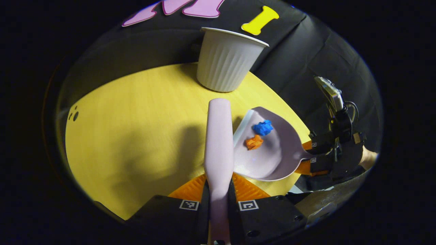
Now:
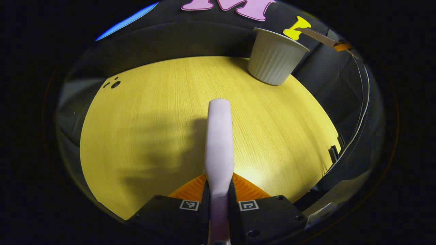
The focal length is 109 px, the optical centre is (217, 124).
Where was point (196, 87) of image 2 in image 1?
[144, 113]
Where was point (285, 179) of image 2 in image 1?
hidden
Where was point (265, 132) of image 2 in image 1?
hidden
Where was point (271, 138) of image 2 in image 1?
hidden
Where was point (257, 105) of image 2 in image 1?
hidden
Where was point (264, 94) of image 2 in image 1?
hidden
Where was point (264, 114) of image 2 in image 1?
hidden
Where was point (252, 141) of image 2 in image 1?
hidden
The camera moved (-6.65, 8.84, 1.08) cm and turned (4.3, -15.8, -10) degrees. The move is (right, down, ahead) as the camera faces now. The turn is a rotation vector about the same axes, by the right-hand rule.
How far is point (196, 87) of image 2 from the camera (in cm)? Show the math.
Same point in image 1: (144, 113)
Lens distortion: too large to triangulate
Depth ≈ 32.2 cm
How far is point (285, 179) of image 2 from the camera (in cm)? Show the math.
Same point in image 1: hidden, so can't triangulate
Depth ≈ 21.3 cm
